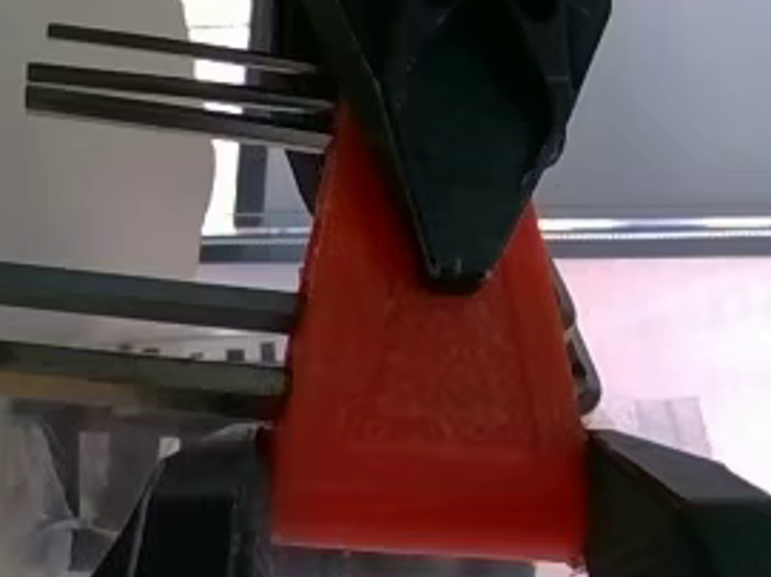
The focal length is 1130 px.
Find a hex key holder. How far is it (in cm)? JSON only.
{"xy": [425, 393], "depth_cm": 9.6}
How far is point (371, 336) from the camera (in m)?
0.100
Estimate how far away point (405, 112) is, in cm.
9.7
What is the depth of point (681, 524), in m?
0.076
